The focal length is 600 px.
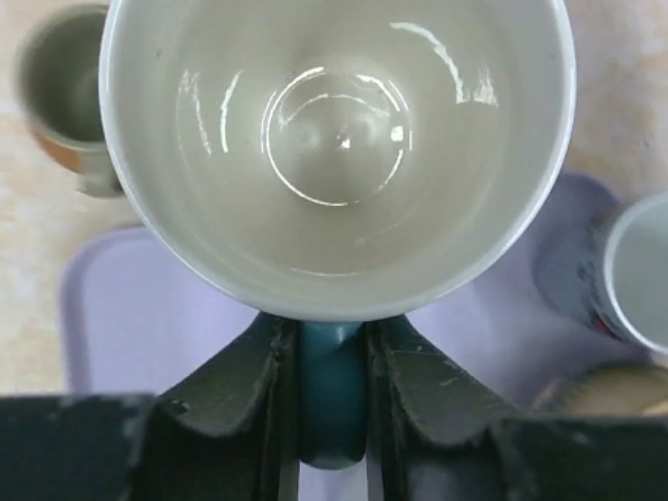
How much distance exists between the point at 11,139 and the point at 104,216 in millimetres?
64

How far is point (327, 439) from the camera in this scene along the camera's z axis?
11.2 cm

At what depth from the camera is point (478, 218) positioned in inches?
4.15

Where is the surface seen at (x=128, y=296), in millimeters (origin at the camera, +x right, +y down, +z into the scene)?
(-106, 23, 309)

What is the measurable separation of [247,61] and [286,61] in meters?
0.011

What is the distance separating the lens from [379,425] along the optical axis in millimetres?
82

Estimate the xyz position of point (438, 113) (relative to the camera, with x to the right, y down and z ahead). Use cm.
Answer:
(2.2, -2.8, 12.1)

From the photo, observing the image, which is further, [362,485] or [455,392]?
[362,485]

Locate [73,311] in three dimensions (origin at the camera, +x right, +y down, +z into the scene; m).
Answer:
(-0.132, 0.031, 0.302)

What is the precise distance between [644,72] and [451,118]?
0.971 ft

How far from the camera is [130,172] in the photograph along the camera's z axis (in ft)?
0.314

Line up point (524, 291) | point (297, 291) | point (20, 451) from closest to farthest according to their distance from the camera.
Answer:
point (20, 451)
point (297, 291)
point (524, 291)

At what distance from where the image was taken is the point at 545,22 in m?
0.099

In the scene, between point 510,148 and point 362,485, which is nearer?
point 510,148

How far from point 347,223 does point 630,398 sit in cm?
19.4

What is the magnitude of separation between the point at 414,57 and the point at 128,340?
23.7 centimetres

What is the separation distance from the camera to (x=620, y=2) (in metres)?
0.352

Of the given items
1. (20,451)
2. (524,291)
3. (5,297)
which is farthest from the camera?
(524,291)

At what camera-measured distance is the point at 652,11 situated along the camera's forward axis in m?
0.355

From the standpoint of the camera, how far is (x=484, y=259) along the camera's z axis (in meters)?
0.100

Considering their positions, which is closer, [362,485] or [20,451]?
[20,451]

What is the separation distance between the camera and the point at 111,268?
1.012 feet

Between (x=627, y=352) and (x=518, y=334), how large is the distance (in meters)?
0.065
